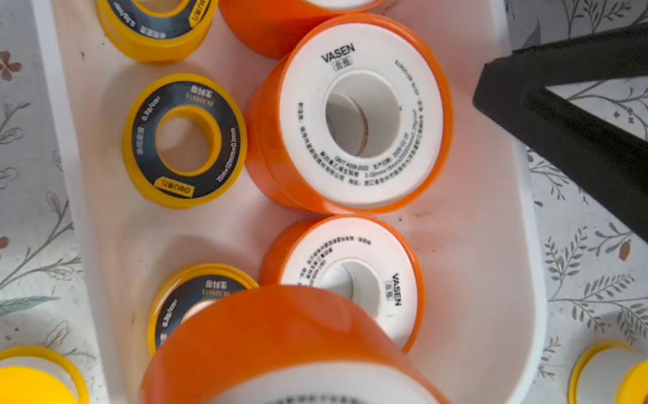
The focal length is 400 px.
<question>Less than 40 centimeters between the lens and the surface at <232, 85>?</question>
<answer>yes</answer>
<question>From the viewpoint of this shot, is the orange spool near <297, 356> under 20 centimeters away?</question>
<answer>yes</answer>
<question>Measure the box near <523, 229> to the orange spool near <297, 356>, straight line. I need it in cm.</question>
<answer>14 centimeters</answer>
